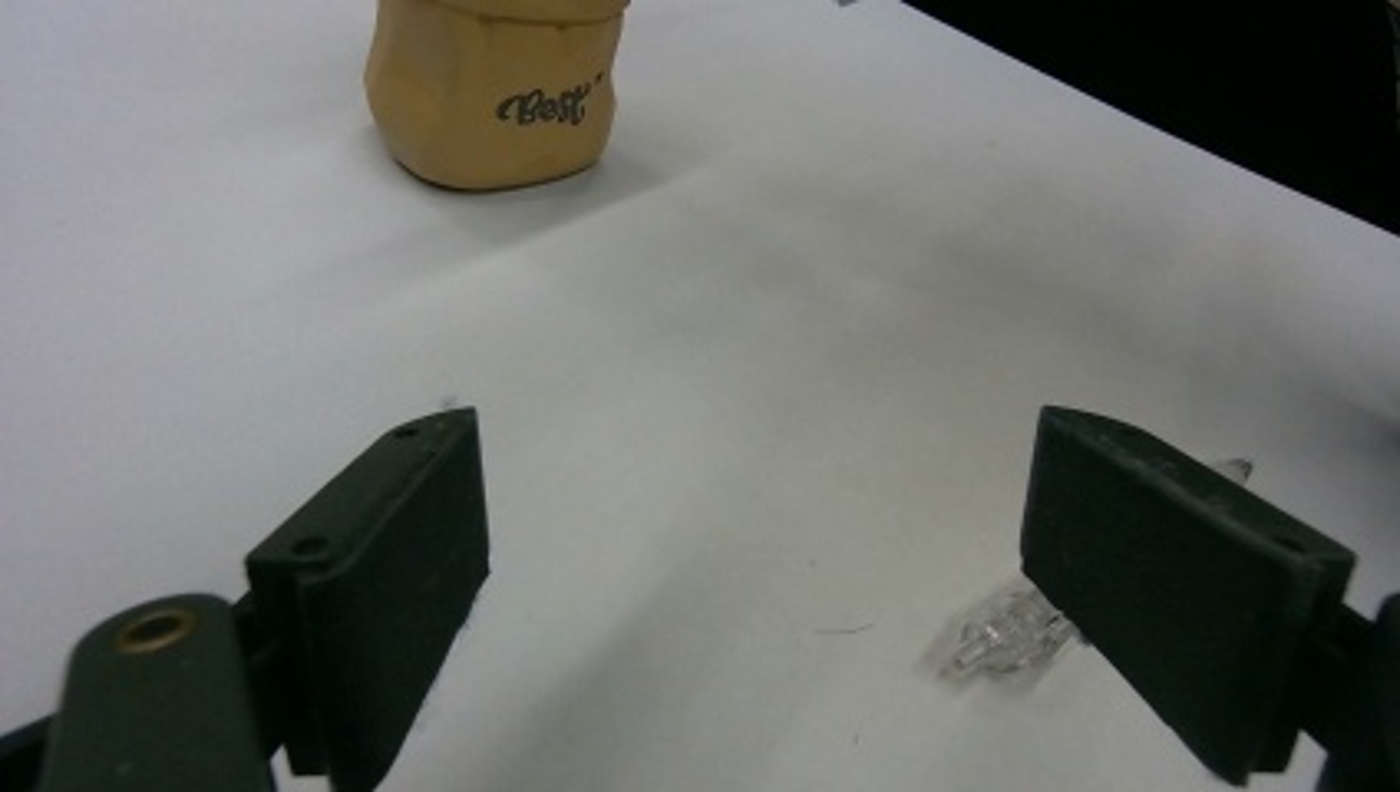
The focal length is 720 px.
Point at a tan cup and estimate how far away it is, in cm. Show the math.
Location: (487, 74)
Edges: (368, 95), (612, 95)
Apparent size = 612 − 368 = 244 px
Real size ≈ 7.9 cm
Depth = focal length × real size / apparent size = 720 × 7.9 / 244 = 23.3 cm
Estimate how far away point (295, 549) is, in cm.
6.3
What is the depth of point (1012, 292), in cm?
28.0
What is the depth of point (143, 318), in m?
0.18
